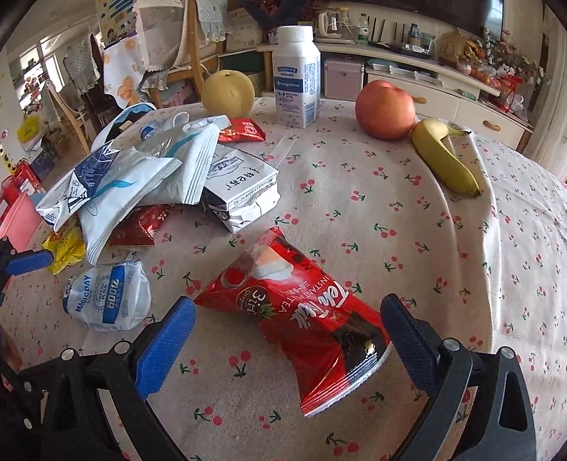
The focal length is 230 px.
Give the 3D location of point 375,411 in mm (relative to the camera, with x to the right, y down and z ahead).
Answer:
(50, 101, 90)

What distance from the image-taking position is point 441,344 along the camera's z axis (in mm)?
61

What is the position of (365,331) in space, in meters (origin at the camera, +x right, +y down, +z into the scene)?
(0.038, 0.047, 0.095)

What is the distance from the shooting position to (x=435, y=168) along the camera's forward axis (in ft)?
0.626

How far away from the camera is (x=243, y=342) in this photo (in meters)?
0.126

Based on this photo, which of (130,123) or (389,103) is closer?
(389,103)

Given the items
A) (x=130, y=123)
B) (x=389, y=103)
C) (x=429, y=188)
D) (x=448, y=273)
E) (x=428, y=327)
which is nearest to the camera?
(x=428, y=327)

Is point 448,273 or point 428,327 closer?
point 428,327

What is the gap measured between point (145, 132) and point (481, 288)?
0.420 m

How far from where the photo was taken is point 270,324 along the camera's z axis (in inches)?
4.14

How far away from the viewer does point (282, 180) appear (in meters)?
0.212

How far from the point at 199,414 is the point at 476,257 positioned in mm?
203

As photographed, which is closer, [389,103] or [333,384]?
[333,384]

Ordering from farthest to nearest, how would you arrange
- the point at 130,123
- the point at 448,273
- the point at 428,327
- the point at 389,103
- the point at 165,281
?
1. the point at 130,123
2. the point at 389,103
3. the point at 165,281
4. the point at 448,273
5. the point at 428,327

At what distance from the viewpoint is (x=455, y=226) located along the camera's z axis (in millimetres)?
150

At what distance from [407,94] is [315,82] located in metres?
0.113

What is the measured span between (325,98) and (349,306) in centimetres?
133.1

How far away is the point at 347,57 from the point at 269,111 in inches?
43.99

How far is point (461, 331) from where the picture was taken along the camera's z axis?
0.300 feet

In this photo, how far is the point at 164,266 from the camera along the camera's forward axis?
0.537 ft

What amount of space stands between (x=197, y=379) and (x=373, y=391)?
0.343ft

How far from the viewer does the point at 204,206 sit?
0.597 ft

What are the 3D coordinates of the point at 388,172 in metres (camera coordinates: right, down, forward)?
(0.103, -0.057, 0.205)
